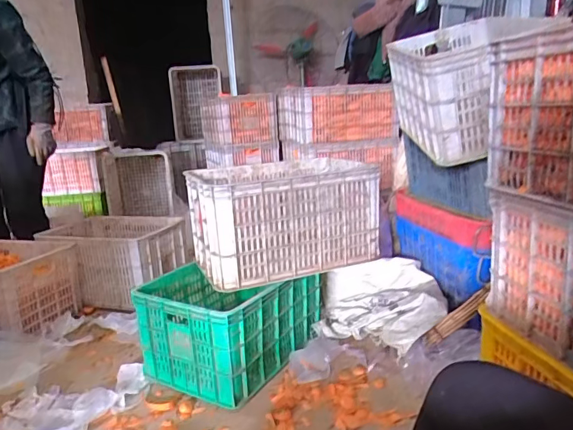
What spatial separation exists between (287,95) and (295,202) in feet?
4.152

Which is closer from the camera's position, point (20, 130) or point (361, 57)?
point (20, 130)

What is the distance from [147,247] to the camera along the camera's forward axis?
1.639m

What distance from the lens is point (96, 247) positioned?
1.664m

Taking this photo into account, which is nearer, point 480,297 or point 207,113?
point 480,297

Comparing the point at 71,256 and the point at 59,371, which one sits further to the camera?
the point at 71,256

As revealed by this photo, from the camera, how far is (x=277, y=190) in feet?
3.794

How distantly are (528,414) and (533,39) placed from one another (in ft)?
1.933

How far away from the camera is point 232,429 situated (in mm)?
1018

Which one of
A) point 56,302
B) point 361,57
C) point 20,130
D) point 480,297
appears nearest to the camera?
point 480,297

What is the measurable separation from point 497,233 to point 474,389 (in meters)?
0.470

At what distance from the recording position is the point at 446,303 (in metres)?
1.271

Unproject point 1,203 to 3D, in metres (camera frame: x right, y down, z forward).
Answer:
(-1.216, -0.049, 1.909)

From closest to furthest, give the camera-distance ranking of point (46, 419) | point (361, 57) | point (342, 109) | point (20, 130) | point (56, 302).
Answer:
point (46, 419)
point (56, 302)
point (20, 130)
point (342, 109)
point (361, 57)

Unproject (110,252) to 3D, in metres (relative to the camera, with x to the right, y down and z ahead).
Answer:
(-0.653, 0.138, 1.663)

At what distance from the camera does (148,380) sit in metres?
1.198

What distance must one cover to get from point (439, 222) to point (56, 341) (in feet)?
4.227

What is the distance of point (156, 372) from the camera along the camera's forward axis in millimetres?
1186

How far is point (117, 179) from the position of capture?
8.616ft

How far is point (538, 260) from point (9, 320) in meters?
1.460

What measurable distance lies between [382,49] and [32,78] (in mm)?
1588

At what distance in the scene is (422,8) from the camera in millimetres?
2035

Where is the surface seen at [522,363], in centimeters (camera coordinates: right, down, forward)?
(43.0, 27.2, 81.6)
